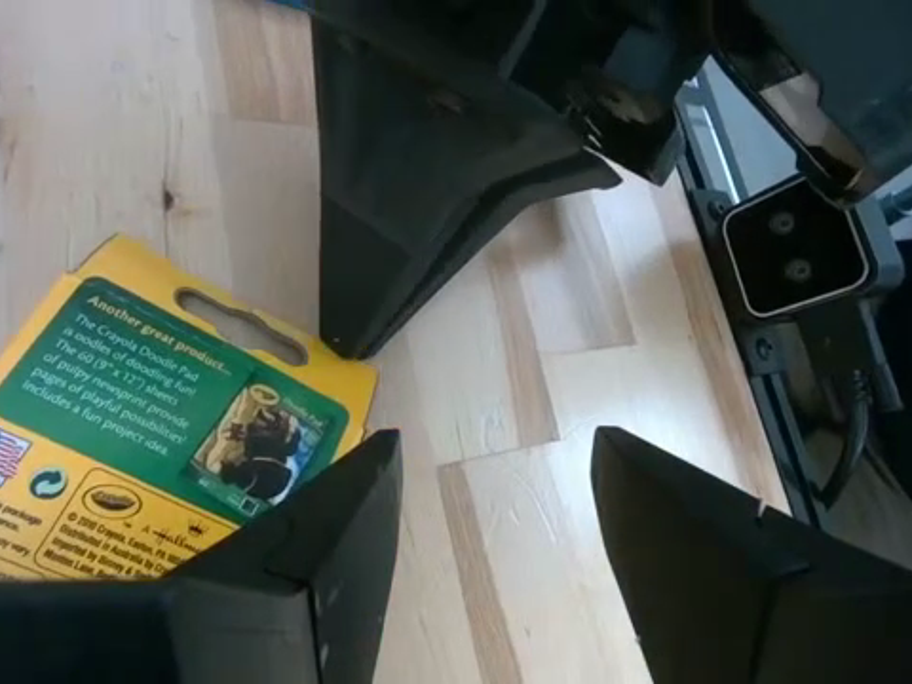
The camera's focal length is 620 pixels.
Question: Estimate how far the box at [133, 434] sits to the left or right of the gripper tips. (in metres) No need to be exact. Answer in a sentence.
Answer: The lateral shift required before the jaws line up with the box is 0.07 meters to the left.

Question: If we only count the gripper's forward direction, how far is the box from the fingertips, in metres? No need to be exact. Answer in a sentence.
Answer: Only counting the approach direction, the box is forward of the fingertip plane by 0.01 meters.

